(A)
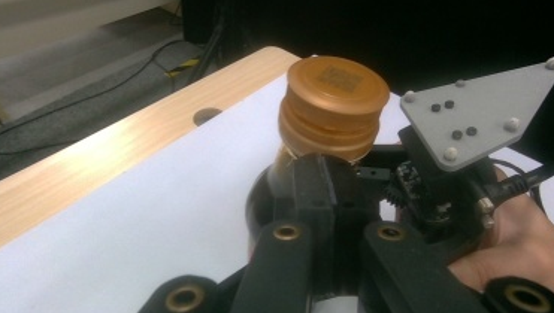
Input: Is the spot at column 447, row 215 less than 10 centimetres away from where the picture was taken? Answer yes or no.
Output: no
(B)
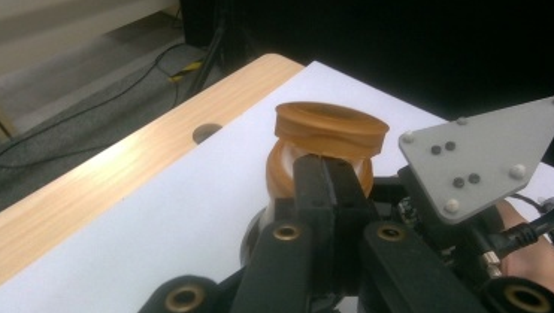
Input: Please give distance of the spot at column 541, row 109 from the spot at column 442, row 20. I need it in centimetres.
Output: 75 centimetres
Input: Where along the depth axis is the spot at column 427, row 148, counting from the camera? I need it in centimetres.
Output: 15 centimetres
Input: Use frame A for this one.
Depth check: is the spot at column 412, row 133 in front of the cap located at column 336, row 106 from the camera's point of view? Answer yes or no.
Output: no
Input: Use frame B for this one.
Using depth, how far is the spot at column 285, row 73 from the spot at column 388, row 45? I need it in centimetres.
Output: 44 centimetres
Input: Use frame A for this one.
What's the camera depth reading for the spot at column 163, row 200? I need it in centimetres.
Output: 36 centimetres
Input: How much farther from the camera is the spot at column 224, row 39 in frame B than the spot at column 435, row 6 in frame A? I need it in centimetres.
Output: 73 centimetres
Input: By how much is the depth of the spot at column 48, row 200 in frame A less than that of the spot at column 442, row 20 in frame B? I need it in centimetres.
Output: 40 centimetres
